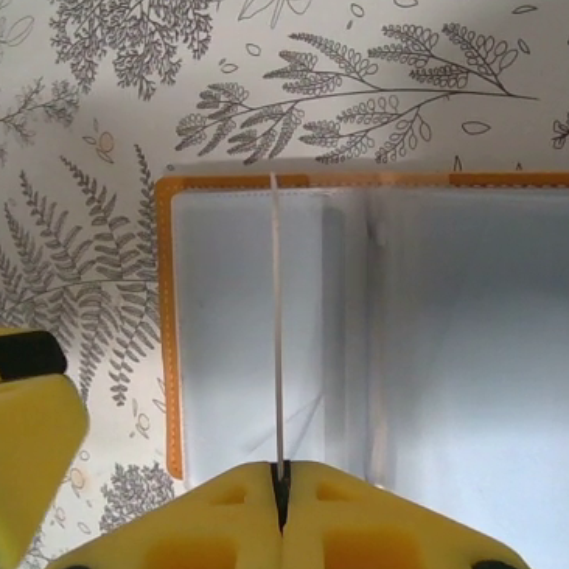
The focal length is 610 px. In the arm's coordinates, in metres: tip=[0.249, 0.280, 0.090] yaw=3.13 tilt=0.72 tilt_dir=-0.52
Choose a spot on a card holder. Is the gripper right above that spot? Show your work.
Card holder: pixel (512, 352)
Spot straight below the gripper: (440, 387)
Gap right in the picture ≈ 0.016 m
Gap up in the picture ≈ 0.010 m
Picture right, in the arm's axes = (cos(yaw), sin(yaw)) = (cos(3.13), sin(3.13)) = (-1.000, 0.012)
Picture up, in the arm's axes = (-sin(yaw), cos(yaw)) = (-0.012, -1.000)
Move = gap right * picture right + gap up * picture up = 0.016 * (-1.000, 0.012) + 0.010 * (-0.012, -1.000) = (-0.016, -0.010) m
Goal = tip + move = (0.249, 0.280) + (-0.016, -0.010) = (0.233, 0.270) m
Length of the move = sqrt((-0.016)^2 + (-0.010)^2) = 0.019 m
Lined up (within 0.02 m)? 0.019 < 0.02, so yes
